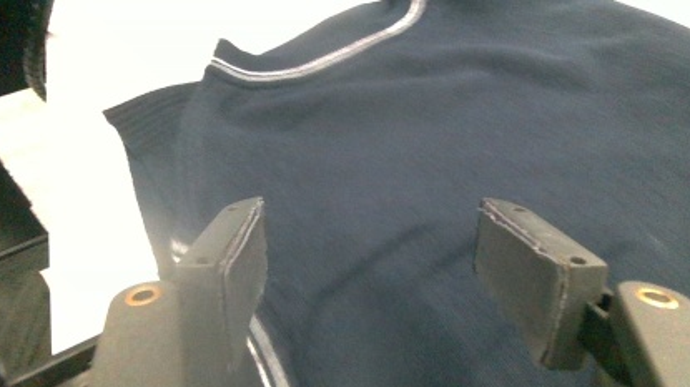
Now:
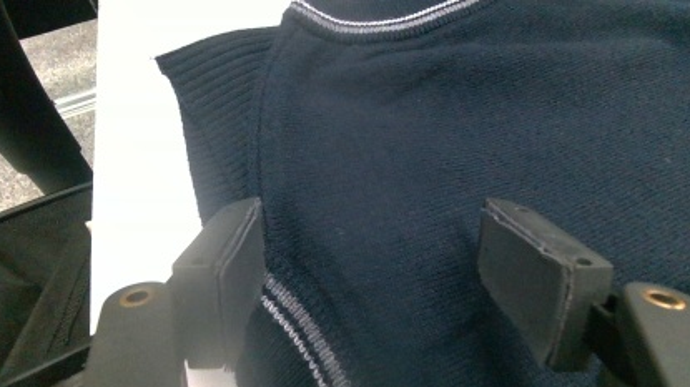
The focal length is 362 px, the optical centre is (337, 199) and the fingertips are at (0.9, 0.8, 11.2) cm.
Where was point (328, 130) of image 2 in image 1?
[246, 156]
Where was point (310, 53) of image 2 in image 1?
[227, 98]
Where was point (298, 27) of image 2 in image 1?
[217, 79]
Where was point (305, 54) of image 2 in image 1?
[224, 99]
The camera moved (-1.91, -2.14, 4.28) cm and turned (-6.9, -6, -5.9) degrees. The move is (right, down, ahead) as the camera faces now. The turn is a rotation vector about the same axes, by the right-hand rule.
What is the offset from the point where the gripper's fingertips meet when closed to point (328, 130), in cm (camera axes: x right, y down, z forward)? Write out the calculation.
Match in image 1: (246, 156)
Lens distortion: small
Corrected for the turn = (246, 156) rotated by (6.9, 6, 5.9) degrees = (291, 105)
Disparity in x = 291 - 328 = -37 px
Pixels from centre = 291 - 337 = -46 px
Depth = (focal length × move right - pixels from centre × move ahead) / disparity = (362 × (-1.91) - (-46) × 4.28) / (-37) = (-691.42 - (-196.88)) / (-37) = -494.54 / (-37) = 13.4 cm
Right of the camera = (x - centre x) × depth / focal length = (328 - 337) × 13.4 / 362 = -0.3 cm
Down from the camera = (y - centre y) × depth / focal length = (130 - 199) × 13.4 / 362 = -2.6 cm
From the fingertips = (right, down, depth) - fingertips = (-0.3, -2.6, 13.4) - (0.9, 0.8, 11.2) = (-1.2, -3.4, 2.2) cm
Would closing now pinch that exact spot? no
